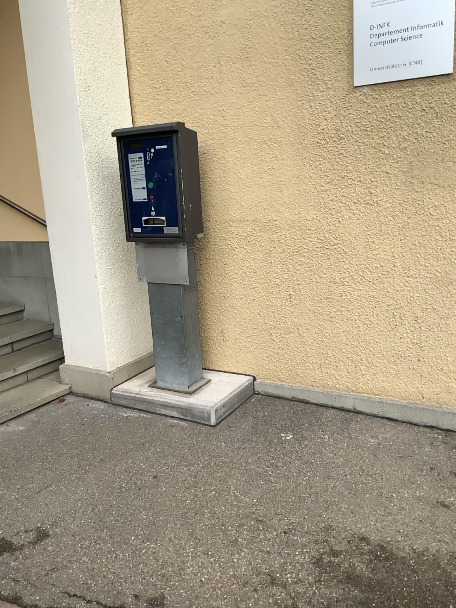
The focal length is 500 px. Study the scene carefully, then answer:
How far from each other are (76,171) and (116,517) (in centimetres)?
208

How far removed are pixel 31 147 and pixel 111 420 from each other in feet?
7.85

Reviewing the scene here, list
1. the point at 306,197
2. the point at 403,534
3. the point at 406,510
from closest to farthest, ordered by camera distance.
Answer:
the point at 403,534
the point at 406,510
the point at 306,197

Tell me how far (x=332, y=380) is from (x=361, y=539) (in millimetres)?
1231

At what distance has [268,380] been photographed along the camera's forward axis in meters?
3.44

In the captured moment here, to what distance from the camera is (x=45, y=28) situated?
3.10 m

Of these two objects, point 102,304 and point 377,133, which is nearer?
point 377,133

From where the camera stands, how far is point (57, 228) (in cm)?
340

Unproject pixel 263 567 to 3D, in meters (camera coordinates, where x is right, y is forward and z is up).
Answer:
(0.14, 1.96, -1.05)

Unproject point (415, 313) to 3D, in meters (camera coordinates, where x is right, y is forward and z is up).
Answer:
(1.07, 2.87, -0.09)

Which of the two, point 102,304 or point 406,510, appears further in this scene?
point 102,304

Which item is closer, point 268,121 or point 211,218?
point 268,121

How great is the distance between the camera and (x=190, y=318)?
3.49m

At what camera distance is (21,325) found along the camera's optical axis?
4.26m

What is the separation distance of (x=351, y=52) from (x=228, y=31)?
2.58 feet

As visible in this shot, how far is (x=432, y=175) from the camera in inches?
105

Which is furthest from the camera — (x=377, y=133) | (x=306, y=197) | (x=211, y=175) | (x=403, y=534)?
(x=211, y=175)

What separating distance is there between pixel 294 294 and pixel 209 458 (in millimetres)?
1142

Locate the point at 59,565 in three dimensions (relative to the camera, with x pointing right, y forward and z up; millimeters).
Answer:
(-668, 2012, -1068)

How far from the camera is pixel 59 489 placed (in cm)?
251

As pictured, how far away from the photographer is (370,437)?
2883mm

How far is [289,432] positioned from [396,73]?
6.77 feet

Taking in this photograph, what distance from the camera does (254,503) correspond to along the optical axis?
2342mm
